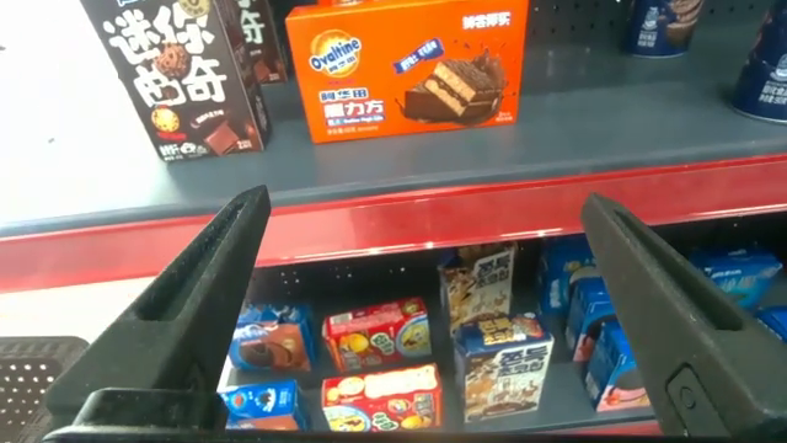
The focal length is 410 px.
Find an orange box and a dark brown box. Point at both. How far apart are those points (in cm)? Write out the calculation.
Orange box: pixel (408, 63), depth ≈ 30.9 cm
Dark brown box: pixel (170, 38), depth ≈ 28.4 cm
Gap across the image ≈ 17.0 cm
Depth gap = 30.9 - 28.4 = 2.5 cm
Straight-line distance = √(gap across the image² + depth gap²) = √(17.0² + 2.5²) = 17.2 cm
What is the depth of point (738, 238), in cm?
64.7
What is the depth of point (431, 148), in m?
0.325
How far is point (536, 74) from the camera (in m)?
0.437
